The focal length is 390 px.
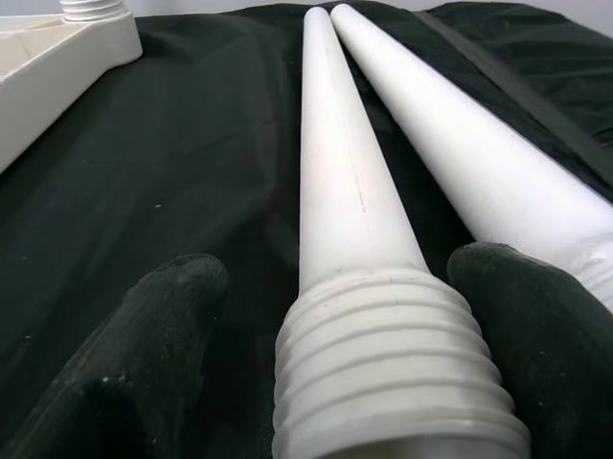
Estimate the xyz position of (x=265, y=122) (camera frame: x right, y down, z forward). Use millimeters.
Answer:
(-25, -63, 236)

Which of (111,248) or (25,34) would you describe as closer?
(111,248)

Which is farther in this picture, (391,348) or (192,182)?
(192,182)

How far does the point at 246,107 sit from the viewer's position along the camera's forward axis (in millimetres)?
255

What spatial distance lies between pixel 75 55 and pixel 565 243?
338mm

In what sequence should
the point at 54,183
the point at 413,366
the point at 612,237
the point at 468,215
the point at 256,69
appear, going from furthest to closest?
the point at 256,69 > the point at 54,183 > the point at 468,215 > the point at 612,237 > the point at 413,366

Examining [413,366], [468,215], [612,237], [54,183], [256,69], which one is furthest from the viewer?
[256,69]

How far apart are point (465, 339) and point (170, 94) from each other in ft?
0.969

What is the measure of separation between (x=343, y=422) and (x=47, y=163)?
24.3cm

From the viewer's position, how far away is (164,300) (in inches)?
2.75

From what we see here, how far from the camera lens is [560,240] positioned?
0.363 ft

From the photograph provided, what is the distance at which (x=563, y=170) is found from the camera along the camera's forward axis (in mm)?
135

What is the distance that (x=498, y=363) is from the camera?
0.237ft

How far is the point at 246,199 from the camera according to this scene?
180 millimetres

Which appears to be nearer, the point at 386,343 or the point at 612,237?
the point at 386,343

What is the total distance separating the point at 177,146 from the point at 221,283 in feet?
0.546

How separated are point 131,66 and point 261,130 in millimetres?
208

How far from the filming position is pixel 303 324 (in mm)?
76

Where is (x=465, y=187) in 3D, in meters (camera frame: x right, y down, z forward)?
(0.062, -0.015, 0.152)

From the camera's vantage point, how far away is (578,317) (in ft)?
0.200

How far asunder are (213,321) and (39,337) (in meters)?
0.087

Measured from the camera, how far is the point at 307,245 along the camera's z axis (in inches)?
4.41

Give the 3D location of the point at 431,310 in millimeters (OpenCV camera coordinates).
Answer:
(22, 15, 70)
